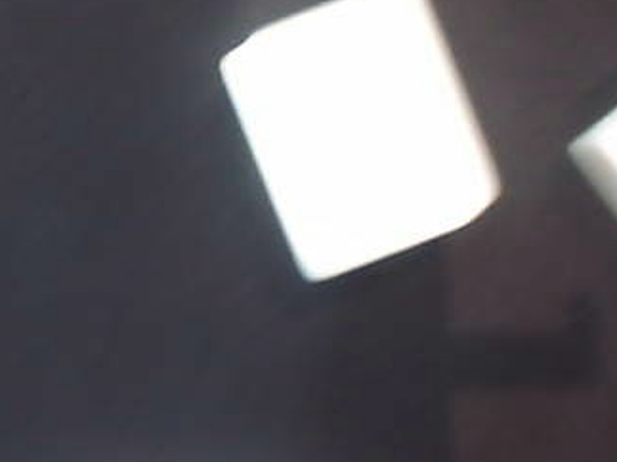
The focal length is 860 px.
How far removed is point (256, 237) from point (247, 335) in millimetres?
20

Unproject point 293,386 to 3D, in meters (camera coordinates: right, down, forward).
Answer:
(-0.003, 0.032, 0.176)

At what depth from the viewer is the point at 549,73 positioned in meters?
0.177

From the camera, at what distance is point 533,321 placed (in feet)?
0.585

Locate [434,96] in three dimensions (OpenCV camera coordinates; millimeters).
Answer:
(22, -24, 155)

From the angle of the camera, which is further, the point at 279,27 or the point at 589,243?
the point at 589,243

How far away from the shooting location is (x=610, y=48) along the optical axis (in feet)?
0.582

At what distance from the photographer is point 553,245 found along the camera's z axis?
0.584ft

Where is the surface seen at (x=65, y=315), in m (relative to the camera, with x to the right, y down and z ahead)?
(-0.049, 0.017, 0.174)

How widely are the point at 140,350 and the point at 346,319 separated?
43 millimetres

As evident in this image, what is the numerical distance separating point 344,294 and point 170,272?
3.6 cm

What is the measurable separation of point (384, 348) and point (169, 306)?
0.045 meters

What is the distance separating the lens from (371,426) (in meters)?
0.177

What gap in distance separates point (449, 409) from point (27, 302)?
0.089 metres

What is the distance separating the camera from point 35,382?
0.571 feet

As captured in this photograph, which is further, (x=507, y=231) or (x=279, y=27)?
(x=507, y=231)

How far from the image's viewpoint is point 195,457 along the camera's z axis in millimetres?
176

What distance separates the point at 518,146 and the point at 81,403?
0.103 m

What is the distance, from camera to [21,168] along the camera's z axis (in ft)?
0.568

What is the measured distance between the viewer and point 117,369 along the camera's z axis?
175 mm
